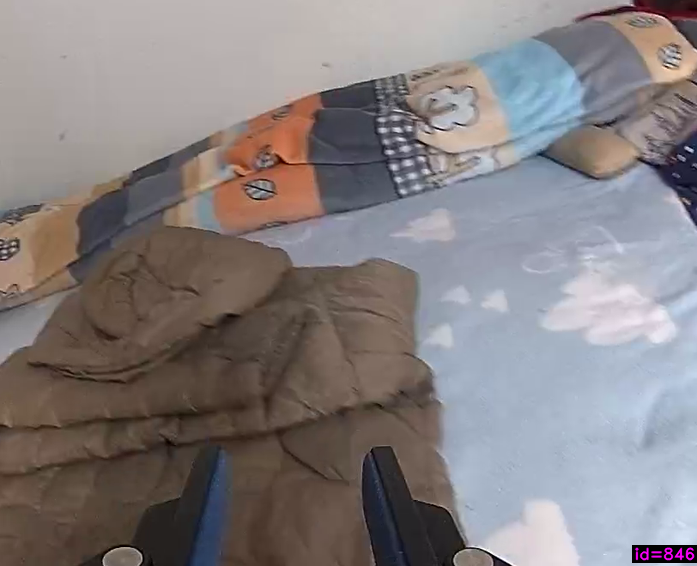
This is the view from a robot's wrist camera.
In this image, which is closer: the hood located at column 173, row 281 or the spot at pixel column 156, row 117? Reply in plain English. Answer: It looks like the hood located at column 173, row 281 is nearer.
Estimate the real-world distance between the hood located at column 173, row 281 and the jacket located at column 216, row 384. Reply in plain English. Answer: roughly 16.9 cm
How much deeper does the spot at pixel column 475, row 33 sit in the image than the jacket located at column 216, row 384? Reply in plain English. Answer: My estimate is 75.7 cm.
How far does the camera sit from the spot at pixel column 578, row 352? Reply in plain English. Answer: Looks like 41.2 cm.
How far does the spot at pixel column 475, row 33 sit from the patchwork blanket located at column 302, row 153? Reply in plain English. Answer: About 63.9 cm apart.
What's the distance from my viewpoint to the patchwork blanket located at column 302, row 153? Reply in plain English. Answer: The patchwork blanket located at column 302, row 153 sits about 82.0 cm away.
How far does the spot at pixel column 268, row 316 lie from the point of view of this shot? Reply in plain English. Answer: It's roughly 44.5 cm from the lens.
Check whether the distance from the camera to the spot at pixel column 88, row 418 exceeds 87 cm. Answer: no
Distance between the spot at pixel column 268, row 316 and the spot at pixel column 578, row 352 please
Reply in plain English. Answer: The distance is about 26.9 cm.
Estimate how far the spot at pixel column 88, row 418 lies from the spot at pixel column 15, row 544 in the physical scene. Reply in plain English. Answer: Roughly 12.9 cm.
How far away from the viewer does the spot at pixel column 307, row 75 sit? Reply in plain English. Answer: It's roughly 118.6 cm from the lens.
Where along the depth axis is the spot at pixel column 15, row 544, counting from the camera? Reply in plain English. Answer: Approximately 31.2 cm.
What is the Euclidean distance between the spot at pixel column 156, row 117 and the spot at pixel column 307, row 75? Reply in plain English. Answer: Roughly 39.7 cm.
